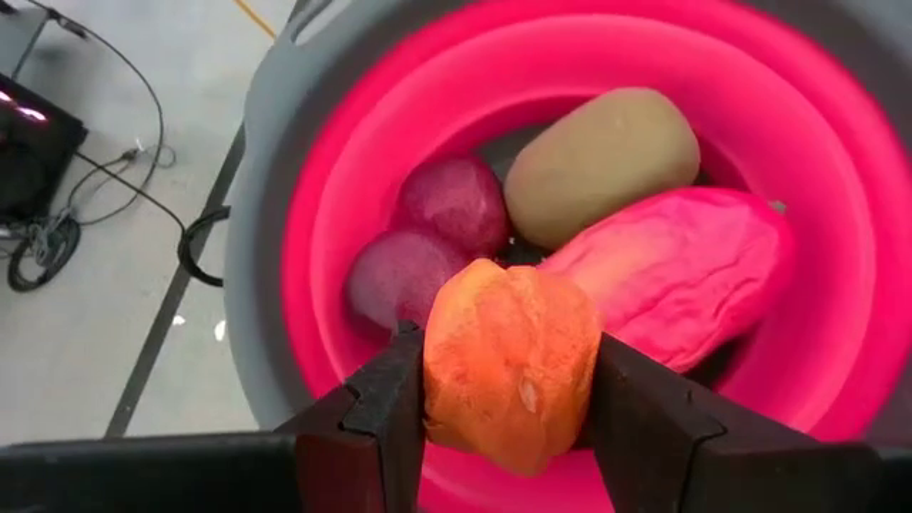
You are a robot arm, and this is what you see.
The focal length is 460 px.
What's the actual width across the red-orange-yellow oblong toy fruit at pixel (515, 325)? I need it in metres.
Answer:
0.033 m
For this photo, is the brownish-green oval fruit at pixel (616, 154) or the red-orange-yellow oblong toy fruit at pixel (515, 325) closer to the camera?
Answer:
the red-orange-yellow oblong toy fruit
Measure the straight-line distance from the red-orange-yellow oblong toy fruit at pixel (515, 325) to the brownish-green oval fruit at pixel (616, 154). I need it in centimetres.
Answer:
9.1 cm
